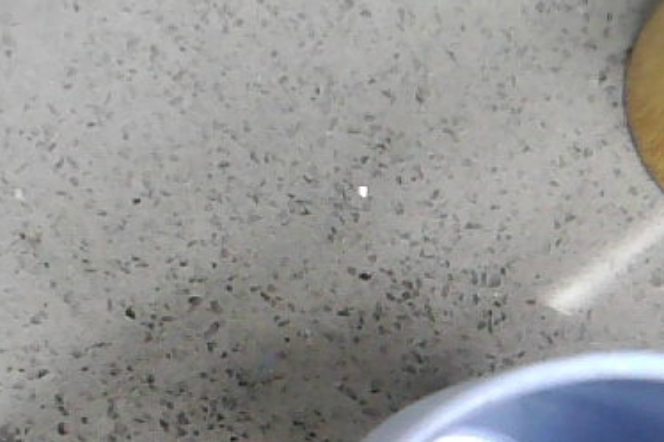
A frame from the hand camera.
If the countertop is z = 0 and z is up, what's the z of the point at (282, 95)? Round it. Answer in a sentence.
It's 0 cm up.
